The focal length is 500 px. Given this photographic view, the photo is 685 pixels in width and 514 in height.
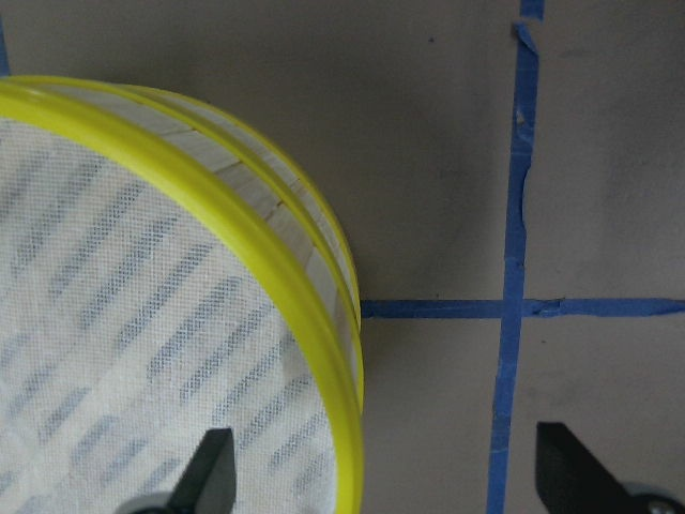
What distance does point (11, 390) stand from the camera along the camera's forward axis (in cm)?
17.3

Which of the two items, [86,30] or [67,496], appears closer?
[67,496]

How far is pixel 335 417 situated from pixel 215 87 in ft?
0.530

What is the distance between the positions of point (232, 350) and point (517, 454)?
0.189 metres

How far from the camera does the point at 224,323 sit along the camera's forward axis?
16.1cm

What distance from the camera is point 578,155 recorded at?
229mm

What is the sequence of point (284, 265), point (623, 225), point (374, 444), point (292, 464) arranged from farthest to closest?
point (374, 444)
point (623, 225)
point (292, 464)
point (284, 265)

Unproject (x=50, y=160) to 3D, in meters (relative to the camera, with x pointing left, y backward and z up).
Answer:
(0.088, -0.148, 0.029)

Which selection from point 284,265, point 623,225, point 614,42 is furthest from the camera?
point 623,225

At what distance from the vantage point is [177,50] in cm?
22.5

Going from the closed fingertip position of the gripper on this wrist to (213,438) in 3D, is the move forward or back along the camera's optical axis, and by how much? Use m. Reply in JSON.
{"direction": "back", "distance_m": 0.023}

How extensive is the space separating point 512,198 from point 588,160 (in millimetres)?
38

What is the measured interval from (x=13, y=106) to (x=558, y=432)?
6.39 inches

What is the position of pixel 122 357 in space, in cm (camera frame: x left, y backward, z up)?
(7.5, -16.8, -3.4)

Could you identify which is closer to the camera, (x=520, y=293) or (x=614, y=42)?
(x=614, y=42)

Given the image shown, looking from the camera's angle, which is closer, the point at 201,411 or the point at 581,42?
the point at 201,411

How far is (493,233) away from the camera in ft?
0.790

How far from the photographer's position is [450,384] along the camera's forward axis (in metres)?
0.264

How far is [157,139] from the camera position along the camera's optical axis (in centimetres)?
12.6

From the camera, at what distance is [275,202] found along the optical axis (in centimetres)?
15.3

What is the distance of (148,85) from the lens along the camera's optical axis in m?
0.229

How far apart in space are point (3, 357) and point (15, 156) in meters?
0.071

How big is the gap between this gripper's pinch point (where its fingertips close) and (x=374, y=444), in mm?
125

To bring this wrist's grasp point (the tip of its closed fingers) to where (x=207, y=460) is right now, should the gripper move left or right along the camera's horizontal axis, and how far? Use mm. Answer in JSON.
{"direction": "left", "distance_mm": 46}

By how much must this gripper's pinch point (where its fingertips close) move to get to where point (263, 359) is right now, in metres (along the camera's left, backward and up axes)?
(0.038, -0.003, 0.024)

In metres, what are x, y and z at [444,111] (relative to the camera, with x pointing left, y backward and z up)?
(-0.045, -0.226, 0.066)

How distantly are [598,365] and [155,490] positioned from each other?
0.216 meters
